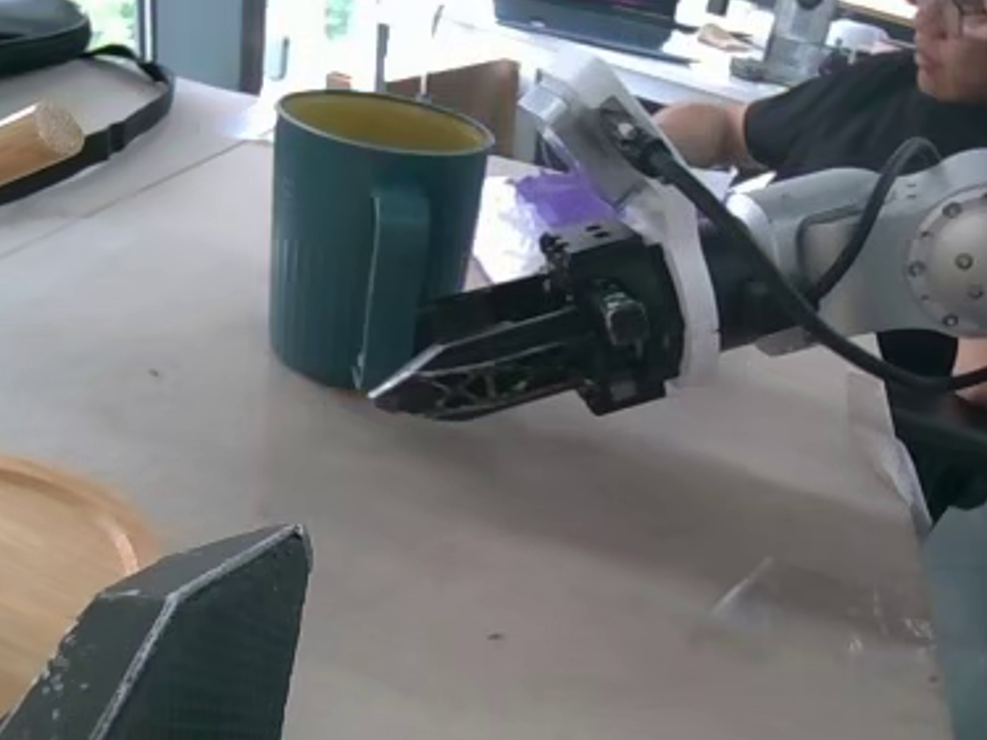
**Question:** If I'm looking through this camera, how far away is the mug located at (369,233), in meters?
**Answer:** 0.355 meters

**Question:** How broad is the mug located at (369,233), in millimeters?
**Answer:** 71 millimeters

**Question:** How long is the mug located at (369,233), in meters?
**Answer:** 0.114 meters

